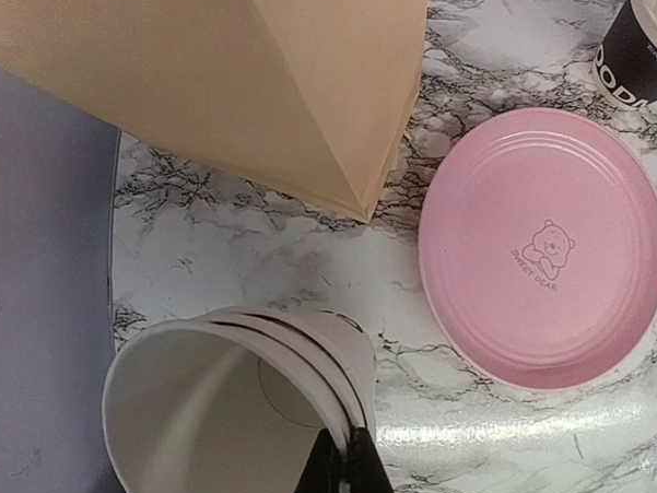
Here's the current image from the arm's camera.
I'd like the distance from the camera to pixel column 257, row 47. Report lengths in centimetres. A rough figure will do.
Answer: 6 centimetres
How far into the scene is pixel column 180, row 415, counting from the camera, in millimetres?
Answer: 128 millimetres
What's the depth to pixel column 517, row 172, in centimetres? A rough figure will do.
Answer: 24 centimetres
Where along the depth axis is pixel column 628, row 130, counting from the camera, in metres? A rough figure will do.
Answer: 0.23 metres
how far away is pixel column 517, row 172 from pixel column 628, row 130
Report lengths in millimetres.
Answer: 124 millimetres
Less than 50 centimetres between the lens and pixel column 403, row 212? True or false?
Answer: True
